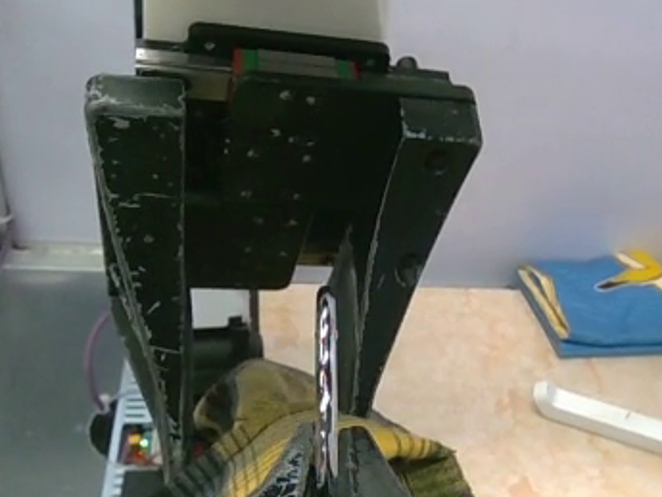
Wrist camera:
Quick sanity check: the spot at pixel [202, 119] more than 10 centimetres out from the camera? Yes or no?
yes

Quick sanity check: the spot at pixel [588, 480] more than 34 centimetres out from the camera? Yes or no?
yes

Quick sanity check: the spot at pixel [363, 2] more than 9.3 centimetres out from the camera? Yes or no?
yes

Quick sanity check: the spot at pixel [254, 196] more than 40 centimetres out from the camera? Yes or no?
no

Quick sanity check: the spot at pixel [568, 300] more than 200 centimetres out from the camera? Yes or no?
no

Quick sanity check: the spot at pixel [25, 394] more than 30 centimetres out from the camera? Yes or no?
yes

